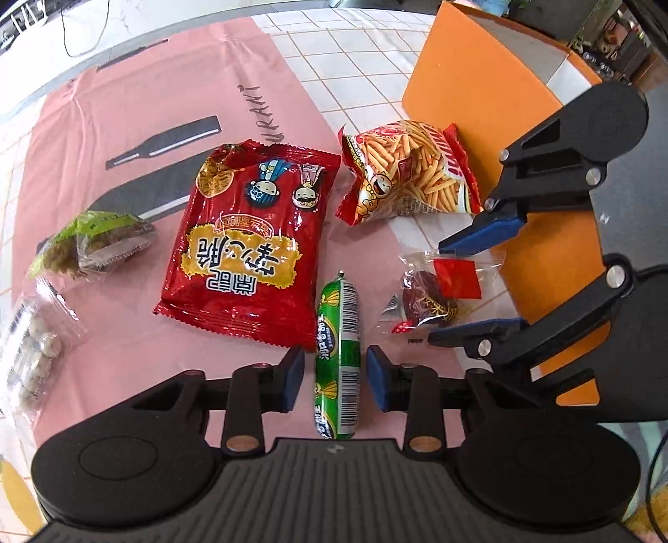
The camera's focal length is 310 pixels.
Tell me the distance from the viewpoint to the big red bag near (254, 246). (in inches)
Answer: The camera is 6.3 in from the big red bag near (254, 246).
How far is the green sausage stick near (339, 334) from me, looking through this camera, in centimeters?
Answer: 15.2 cm from the camera.
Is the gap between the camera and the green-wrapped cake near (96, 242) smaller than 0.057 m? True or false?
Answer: False
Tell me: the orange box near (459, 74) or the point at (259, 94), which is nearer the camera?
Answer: That would be the orange box near (459, 74).
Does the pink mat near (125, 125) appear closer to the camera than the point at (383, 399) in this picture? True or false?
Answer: False
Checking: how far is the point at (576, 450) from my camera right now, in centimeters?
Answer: It's about 4.5 cm away.
